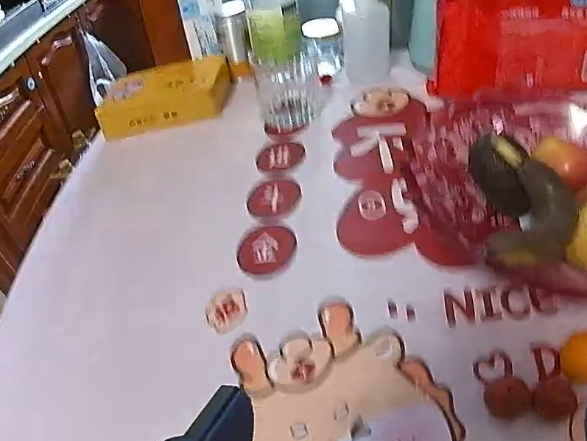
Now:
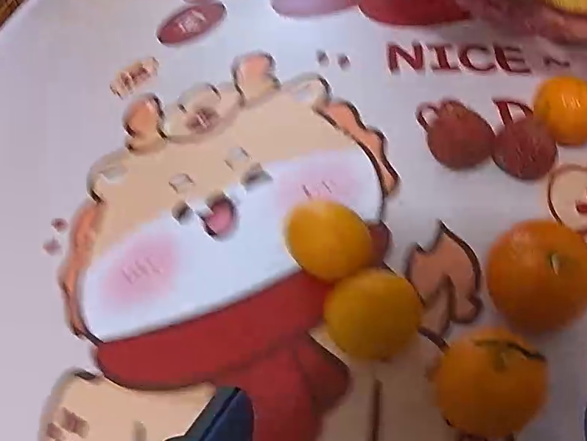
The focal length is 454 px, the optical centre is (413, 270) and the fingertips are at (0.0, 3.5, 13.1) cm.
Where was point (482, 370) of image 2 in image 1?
out of view
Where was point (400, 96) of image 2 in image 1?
[458, 349]
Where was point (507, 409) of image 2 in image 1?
out of view
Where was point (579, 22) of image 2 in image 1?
out of view
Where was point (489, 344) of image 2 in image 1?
out of view
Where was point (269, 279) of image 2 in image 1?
out of view
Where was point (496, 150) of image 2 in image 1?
[533, 404]
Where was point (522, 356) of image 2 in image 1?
out of view
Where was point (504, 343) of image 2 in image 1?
out of view
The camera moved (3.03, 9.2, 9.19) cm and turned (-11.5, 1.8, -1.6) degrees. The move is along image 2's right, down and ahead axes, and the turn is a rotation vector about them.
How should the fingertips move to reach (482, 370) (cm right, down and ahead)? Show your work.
Match in image 1: out of view, so can't triangulate
Depth by eye: about 14.3 cm
Right of the camera = (x - centre x) * depth / focal length = (482 - 413) * 14.3 / 454 = 2.2 cm
Down from the camera = (y - centre y) * depth / focal length = (370 - 270) * 14.3 / 454 = 3.1 cm
From the fingertips = (right, down, depth) - fingertips = (2.2, 3.1, 14.3) - (0.0, 3.5, 13.1) = (2.2, -0.4, 1.2) cm
Between the fingers? maybe
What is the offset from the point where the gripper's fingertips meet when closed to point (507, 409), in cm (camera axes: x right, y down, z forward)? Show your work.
Match in image 1: out of view, so can't triangulate
Depth by eye: about 14.2 cm
Right of the camera: about 3.1 cm
Down from the camera: about 4.6 cm
From the fingertips = (right, down, depth) - fingertips = (3.1, 4.6, 14.2) - (0.0, 3.5, 13.1) = (3.1, 1.1, 1.1) cm
Between the fingers? maybe
